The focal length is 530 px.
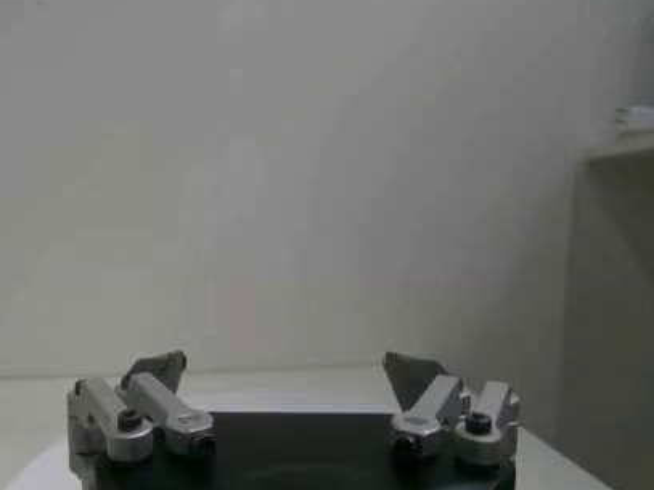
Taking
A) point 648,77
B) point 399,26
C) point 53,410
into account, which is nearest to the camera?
point 53,410

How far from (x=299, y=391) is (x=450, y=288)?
0.900 ft

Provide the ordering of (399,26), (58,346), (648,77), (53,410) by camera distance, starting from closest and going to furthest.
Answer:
(53,410)
(58,346)
(399,26)
(648,77)

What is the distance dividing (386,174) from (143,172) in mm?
322

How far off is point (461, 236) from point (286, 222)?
0.25m

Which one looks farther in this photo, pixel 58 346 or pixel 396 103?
pixel 396 103

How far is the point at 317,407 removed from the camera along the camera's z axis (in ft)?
1.85

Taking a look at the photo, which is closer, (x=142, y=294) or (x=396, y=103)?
(x=142, y=294)

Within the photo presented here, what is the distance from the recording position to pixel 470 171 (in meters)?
0.76

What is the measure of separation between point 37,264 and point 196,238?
202 millimetres

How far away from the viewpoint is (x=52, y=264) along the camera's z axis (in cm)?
62.4

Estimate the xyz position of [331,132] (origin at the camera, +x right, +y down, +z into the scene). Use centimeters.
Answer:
(0.4, -15.0, 70.5)

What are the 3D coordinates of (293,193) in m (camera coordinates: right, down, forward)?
(-0.046, -0.068, 0.697)

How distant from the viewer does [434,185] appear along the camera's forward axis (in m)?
0.75

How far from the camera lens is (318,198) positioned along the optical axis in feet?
2.32

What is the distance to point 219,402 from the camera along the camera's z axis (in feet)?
1.85

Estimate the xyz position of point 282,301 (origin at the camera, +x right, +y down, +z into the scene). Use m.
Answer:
(-0.062, 0.075, 0.703)

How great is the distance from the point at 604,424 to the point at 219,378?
591 millimetres

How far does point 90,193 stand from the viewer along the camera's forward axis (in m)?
0.63

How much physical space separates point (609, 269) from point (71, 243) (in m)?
0.76

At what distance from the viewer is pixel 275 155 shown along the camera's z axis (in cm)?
68.7

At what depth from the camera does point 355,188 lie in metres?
0.72

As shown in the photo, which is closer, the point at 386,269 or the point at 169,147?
the point at 169,147
